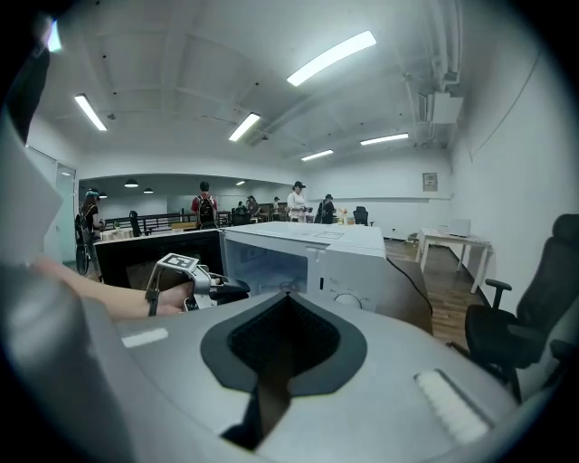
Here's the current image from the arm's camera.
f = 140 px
Give the depth of the microwave at pixel (335, 250) relative to the camera. A rough figure will do.
Answer:
19 cm
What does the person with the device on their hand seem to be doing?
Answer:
Using or handling a microwave
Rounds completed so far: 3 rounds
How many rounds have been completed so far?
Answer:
3 rounds
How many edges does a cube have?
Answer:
12 edges
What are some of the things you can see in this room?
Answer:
Microwave, office chair, table, people, ceiling lights
Estimate depth: the surface at (218, 138). A rough figure will do.
Answer:
364 cm
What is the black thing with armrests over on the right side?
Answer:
It is a black office chair.
